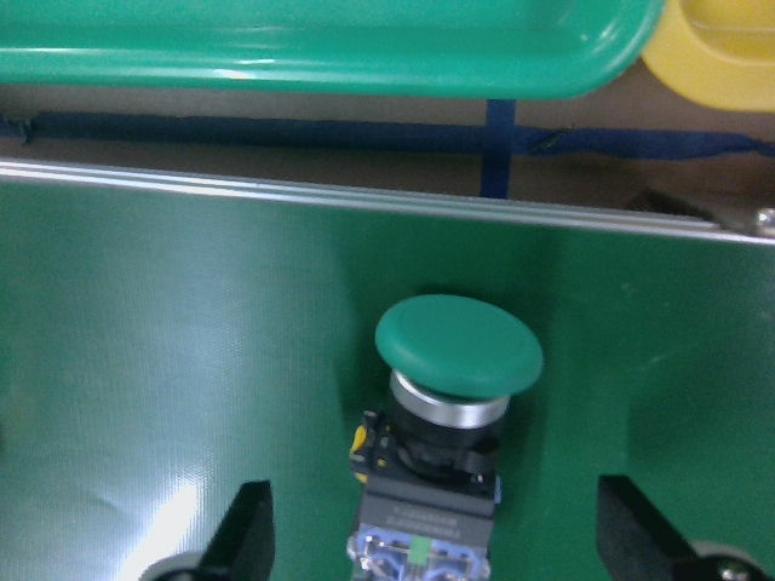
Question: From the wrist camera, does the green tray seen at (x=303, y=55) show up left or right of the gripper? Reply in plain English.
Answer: Compared with the jaws, the green tray seen at (x=303, y=55) is off to the left.

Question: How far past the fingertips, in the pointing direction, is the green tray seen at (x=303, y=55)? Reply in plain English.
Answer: Projected onto the approach axis, the distance from the fingertips to the green tray seen at (x=303, y=55) comes to 2.5 centimeters.

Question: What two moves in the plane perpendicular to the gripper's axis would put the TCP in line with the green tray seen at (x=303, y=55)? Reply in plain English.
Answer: The sideways and vertical offset from the gripper's axis to the green tray seen at (x=303, y=55) is 3.8 centimeters to the left and 12.7 centimeters up.

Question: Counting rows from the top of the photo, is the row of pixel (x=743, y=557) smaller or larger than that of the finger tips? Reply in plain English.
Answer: The row number is larger for pixel (x=743, y=557).

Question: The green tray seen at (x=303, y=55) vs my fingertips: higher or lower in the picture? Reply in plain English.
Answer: In the picture, the green tray seen at (x=303, y=55) appears higher than the fingertips.

